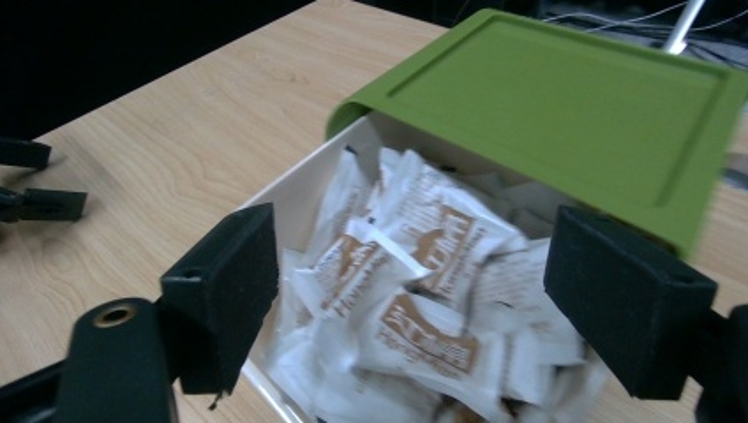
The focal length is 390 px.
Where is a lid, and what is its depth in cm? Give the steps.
Pixel: (567, 106)
Edge pixels: (404, 61), (720, 166)
Span in pixels = sqrt((720 - 404)^2 + (166 - 61)^2) = 333 px
Real span ≈ 13.8 cm
Depth = focal length * real span / span in pixels = 390 * 13.8 / 333 = 16.2 cm
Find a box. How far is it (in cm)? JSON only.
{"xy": [291, 187], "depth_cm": 17.1}
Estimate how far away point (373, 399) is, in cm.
14.9
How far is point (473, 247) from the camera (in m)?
0.175
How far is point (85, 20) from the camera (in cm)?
59.0
